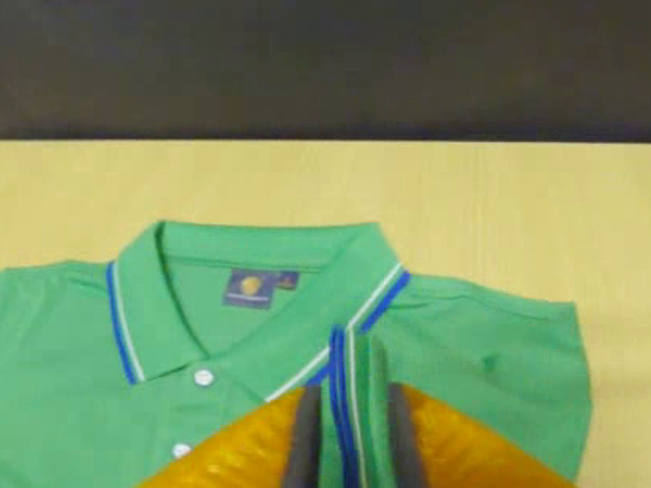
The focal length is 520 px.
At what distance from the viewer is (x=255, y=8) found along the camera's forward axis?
308mm

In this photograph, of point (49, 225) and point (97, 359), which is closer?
point (97, 359)

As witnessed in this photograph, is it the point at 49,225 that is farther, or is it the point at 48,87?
the point at 48,87

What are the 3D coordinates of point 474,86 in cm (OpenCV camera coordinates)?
(10.5, -12.3, 32.7)

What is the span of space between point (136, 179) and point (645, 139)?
41.2 centimetres

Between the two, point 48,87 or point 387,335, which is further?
point 48,87

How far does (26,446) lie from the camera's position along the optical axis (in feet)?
0.71

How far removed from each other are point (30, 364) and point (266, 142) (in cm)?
26.4

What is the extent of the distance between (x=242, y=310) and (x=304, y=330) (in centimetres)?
4.0

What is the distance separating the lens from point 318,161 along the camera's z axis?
0.38 metres

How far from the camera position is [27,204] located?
1.284ft

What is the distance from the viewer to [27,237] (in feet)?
1.18

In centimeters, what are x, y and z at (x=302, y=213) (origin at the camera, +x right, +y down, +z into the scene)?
(-1.5, -2.2, 33.8)

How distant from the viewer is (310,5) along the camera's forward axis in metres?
0.30

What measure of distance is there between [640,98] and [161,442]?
39.0 cm

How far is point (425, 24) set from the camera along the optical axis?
29.4 centimetres

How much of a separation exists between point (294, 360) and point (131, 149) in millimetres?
290

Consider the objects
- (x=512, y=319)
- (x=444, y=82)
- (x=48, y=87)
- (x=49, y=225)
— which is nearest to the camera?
(x=512, y=319)

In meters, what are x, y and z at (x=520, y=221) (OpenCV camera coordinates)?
(0.123, -0.013, 0.303)

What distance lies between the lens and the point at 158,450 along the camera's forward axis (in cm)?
21.8

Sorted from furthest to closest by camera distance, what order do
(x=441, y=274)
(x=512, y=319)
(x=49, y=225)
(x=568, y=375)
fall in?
(x=49, y=225)
(x=441, y=274)
(x=512, y=319)
(x=568, y=375)

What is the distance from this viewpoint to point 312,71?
344 mm

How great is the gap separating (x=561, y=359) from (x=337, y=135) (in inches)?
10.03
